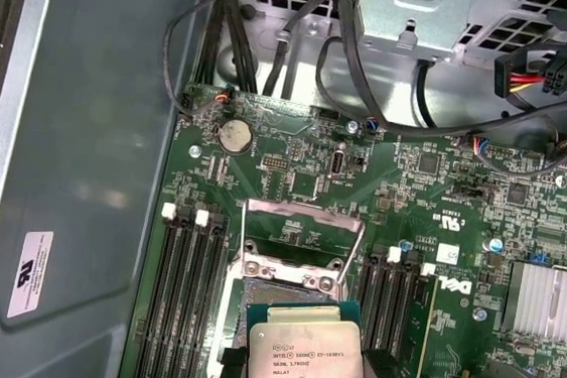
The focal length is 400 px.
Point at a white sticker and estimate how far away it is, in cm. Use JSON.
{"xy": [29, 277], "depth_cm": 14.1}
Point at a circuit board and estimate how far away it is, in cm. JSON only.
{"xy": [427, 202], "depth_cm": 25.0}
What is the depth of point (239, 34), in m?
0.265
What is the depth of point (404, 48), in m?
0.180
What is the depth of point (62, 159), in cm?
14.5
